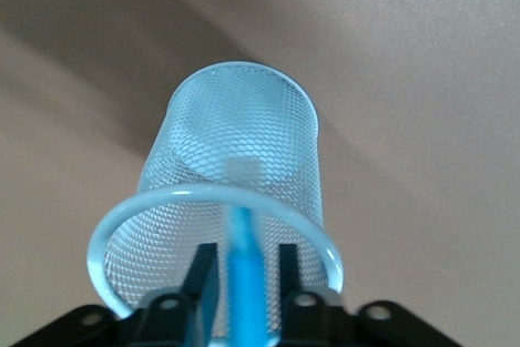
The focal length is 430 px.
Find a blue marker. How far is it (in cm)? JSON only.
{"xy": [243, 297], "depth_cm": 13.9}
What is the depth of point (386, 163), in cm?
23.8
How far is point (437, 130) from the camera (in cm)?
22.4
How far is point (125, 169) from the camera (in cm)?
24.7
